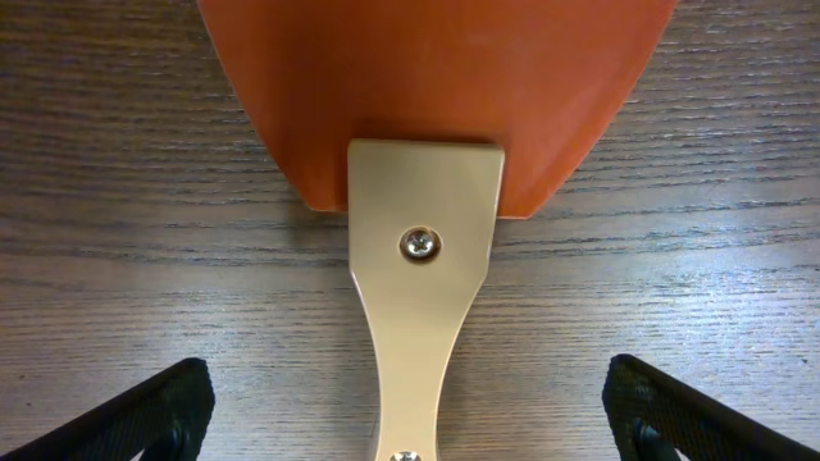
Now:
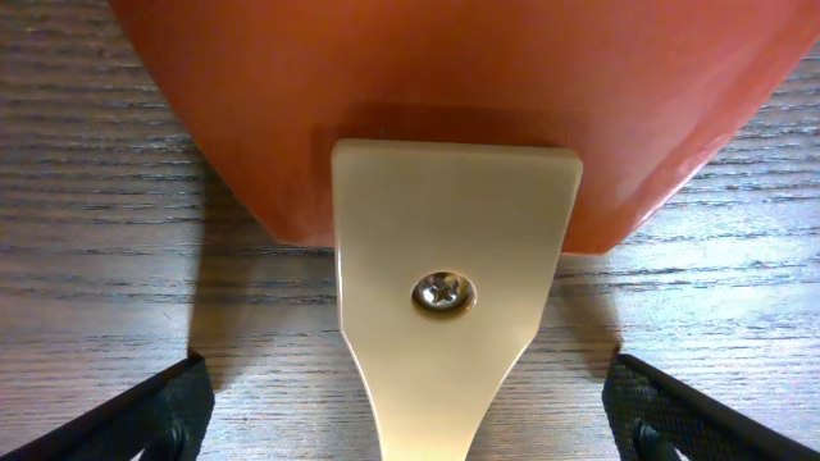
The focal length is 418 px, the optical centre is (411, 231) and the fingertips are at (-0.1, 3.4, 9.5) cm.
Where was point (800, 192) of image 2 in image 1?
[671, 180]
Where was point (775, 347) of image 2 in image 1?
[678, 303]
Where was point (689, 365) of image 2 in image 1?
[616, 319]
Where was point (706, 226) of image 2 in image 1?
[612, 205]
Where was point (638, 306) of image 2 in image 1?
[571, 268]
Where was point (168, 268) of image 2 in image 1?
[226, 238]
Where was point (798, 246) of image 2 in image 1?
[678, 220]
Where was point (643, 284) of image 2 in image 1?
[572, 250]
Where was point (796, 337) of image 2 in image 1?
[692, 294]
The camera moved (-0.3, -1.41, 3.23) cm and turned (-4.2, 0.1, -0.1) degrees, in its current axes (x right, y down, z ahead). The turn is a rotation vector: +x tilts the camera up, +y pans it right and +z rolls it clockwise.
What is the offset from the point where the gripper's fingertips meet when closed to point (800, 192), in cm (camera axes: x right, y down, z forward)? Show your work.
Same point in image 1: (671, 180)
Lens distortion: small
With the camera's turn undone = (671, 180) rotated by (4.2, -0.1, 0.1) degrees = (673, 149)
Parallax in x = 673 - 800 = -127 px
Pixels from centre = 673 - 411 = 262 px
Depth = (focal length × move right - pixels from centre × move ahead) / parallax = (418 × (-0.3) - 262 × 3.23) / (-127) = (-125.4 - 846.26) / (-127) = -971.66 / (-127) = 7.7 cm
Right of the camera = (x - centre x) × depth / focal length = (800 - 411) × 7.7 / 418 = 7.2 cm
Down from the camera = (y - centre y) × depth / focal length = (192 - 231) × 7.7 / 418 = -0.7 cm
From the fingertips = (right, down, depth) - fingertips = (7.2, -0.7, 7.7) - (-0.1, 3.4, 9.5) = (7.3, -4.1, -1.8) cm
Would the fingertips close on that exact spot? no
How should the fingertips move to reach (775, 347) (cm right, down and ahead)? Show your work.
Same point in image 1: (678, 303)
Lens distortion: small
With the camera's turn undone = (678, 303) rotated by (4.2, -0.1, 0.1) degrees = (674, 272)
Parallax in x = 674 - 775 = -101 px
Pixels from centre = 674 - 411 = 263 px
Depth = (focal length × move right - pixels from centre × move ahead) / parallax = (418 × (-0.3) - 263 × 3.23) / (-101) = (-125.4 - 849.49) / (-101) = -974.89 / (-101) = 9.7 cm
Right of the camera = (x - centre x) × depth / focal length = (775 - 411) × 9.7 / 418 = 8.4 cm
Down from the camera = (y - centre y) × depth / focal length = (347 - 231) × 9.7 / 418 = 2.7 cm
From the fingertips = (right, down, depth) - fingertips = (8.4, 2.7, 9.7) - (-0.1, 3.4, 9.5) = (8.5, -0.7, 0.2) cm
Would the fingertips close on that exact spot? no
